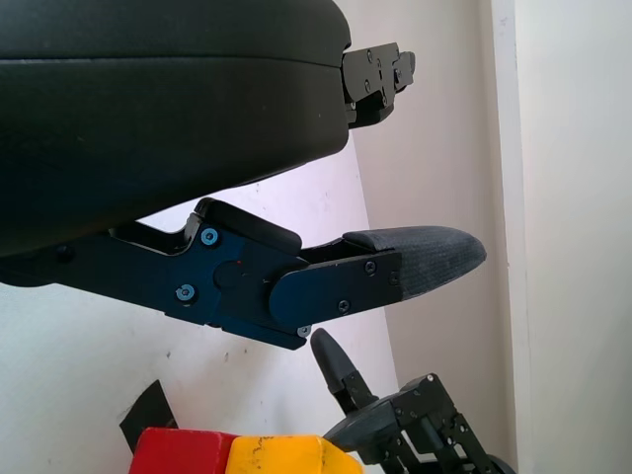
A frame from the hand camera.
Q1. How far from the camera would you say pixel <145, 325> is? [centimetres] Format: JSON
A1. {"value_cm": 17.2}

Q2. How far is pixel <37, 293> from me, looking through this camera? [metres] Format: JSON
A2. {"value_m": 0.130}

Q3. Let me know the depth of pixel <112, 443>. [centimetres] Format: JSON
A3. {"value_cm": 15.0}

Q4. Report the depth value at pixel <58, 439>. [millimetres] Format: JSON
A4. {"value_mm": 132}

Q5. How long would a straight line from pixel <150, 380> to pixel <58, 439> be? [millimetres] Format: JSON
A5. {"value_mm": 42}

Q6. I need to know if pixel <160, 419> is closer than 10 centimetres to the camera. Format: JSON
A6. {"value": false}

